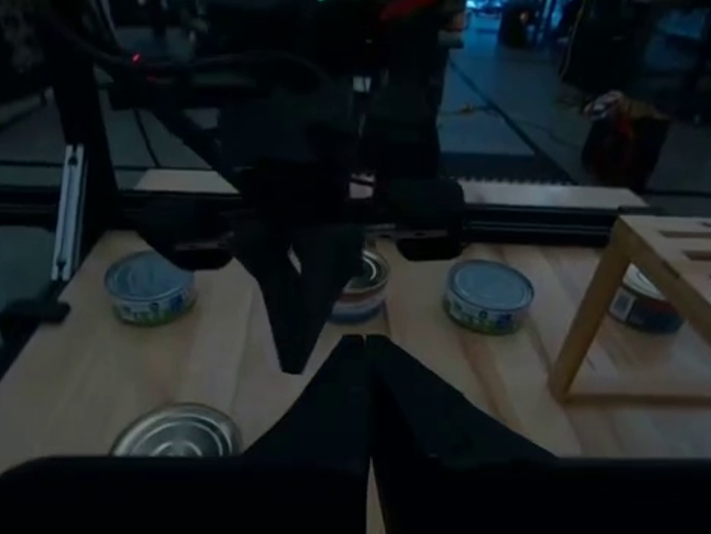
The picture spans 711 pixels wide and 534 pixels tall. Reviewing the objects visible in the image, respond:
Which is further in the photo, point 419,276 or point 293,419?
point 419,276

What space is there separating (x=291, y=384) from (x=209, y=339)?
94 millimetres

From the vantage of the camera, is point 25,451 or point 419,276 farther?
point 419,276

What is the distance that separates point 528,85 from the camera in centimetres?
428.2

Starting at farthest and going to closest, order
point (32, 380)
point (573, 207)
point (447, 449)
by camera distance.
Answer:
point (573, 207) > point (32, 380) > point (447, 449)

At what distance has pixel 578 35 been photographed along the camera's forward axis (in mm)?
3871

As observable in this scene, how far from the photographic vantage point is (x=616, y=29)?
3.764m

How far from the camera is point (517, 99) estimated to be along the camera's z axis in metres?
3.945

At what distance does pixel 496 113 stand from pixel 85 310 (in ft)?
12.037

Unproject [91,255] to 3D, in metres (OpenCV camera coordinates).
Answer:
(-0.299, -0.013, 0.539)

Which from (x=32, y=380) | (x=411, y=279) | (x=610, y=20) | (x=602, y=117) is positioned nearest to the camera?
(x=32, y=380)

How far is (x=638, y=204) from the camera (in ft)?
2.404

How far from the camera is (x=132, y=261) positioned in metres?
0.480

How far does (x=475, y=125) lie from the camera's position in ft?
11.231

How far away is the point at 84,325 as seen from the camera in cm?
44.6

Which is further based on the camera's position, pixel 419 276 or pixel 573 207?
pixel 573 207

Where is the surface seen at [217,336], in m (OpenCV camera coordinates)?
(-0.129, 0.064, 0.453)

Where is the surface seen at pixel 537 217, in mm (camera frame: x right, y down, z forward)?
(235, -64, 660)

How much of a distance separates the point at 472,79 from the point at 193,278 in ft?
14.292

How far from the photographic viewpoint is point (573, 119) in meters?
3.637

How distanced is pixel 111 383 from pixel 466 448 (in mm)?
405

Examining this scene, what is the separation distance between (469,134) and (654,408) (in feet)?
9.886

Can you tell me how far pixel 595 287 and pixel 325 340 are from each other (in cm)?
22.8
